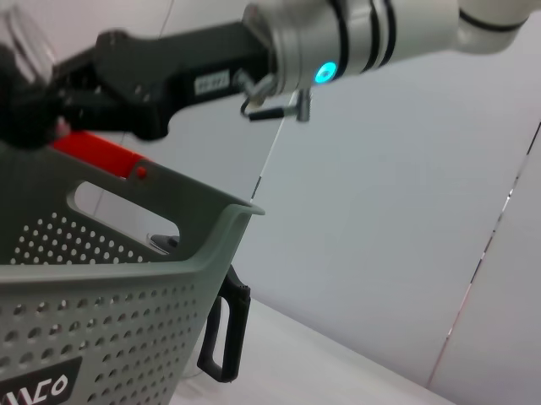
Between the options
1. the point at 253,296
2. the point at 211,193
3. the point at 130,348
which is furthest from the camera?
the point at 253,296

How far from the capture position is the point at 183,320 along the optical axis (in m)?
0.305

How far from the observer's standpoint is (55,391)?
21.7 cm

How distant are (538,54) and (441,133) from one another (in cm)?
17.7

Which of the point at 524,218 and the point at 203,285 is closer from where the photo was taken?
the point at 203,285

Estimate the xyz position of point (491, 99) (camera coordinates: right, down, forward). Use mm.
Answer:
(344, -161, 790)

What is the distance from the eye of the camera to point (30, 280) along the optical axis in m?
0.178

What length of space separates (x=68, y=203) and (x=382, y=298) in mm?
554

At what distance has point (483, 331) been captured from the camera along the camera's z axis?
774 millimetres

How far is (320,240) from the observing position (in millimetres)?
866

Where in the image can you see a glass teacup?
(16, 32)

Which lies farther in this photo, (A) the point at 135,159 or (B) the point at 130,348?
(A) the point at 135,159

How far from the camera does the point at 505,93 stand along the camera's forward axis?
0.784 meters

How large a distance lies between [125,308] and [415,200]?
655 mm

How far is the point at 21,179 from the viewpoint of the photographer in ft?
1.408

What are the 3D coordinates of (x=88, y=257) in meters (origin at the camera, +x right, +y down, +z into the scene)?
(-0.142, 0.042, 0.416)

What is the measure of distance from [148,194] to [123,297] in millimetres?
177

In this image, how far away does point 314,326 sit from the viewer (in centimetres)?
86.0
